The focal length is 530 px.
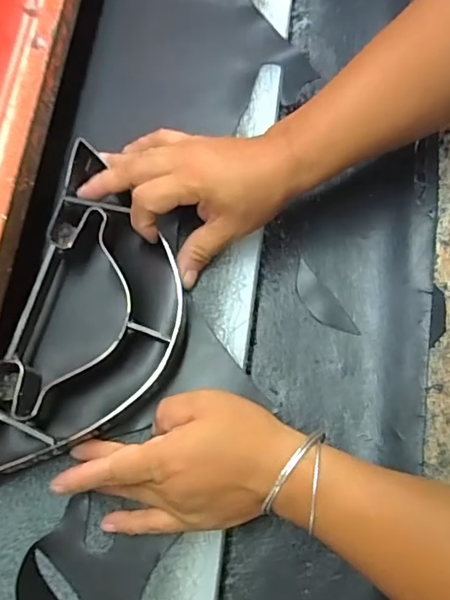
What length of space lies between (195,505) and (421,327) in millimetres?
220

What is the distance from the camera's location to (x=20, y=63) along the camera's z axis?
406 mm

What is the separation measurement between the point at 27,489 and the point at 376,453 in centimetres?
25.6

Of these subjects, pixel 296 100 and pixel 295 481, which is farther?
pixel 296 100

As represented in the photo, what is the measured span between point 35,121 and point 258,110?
18.0 centimetres

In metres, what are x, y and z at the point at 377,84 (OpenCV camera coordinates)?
(0.108, -0.150, 0.370)

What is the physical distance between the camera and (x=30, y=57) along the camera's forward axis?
406 mm

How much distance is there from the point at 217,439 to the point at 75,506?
12.9 centimetres

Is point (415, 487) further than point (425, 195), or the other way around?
point (425, 195)

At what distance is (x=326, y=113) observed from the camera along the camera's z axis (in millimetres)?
384

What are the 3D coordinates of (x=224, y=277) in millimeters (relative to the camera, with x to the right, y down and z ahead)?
(1, -17, 417)

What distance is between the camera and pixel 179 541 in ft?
1.173

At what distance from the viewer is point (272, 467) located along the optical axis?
1.039ft

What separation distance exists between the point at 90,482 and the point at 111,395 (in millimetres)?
81

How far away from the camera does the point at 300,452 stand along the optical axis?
0.323 m

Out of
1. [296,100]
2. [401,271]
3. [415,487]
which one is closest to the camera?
[415,487]

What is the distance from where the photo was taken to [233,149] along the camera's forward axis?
38.9 cm

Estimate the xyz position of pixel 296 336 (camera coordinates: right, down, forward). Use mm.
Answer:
(60, 31, 431)

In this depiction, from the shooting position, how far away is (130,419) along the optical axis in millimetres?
392

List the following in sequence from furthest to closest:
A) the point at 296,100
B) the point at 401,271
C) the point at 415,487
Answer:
the point at 296,100 > the point at 401,271 > the point at 415,487

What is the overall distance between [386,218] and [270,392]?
180 millimetres

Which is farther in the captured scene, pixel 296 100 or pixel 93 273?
pixel 296 100

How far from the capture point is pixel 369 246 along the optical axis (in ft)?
1.459
